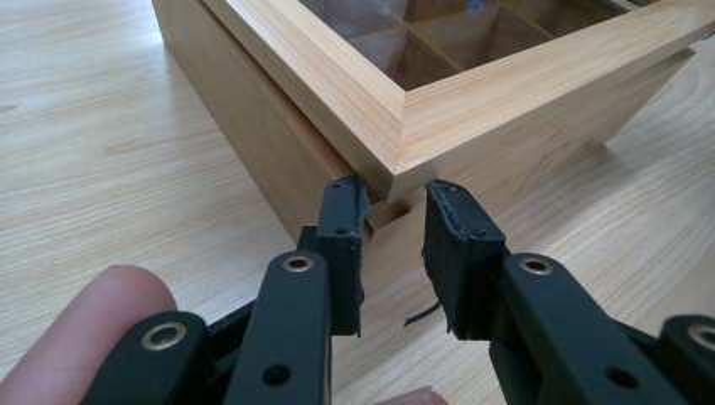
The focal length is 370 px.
Estimate the camera's range to the spot at pixel (228, 243). approximately 17 centimetres
depth from camera for the spot at pixel (511, 360) approximately 7 centimetres
Is distance camera to the spot at pixel (565, 107) smaller than 20 centimetres? Answer yes or no. yes
How far is the spot at pixel (434, 169) from me, looking through this camera? approximately 9 centimetres
So which is further, the spot at pixel (284, 166) or the spot at pixel (580, 145)? the spot at pixel (580, 145)
Please determine how far apart the spot at pixel (61, 154) and the spot at pixel (580, 145) are. approximately 29 centimetres
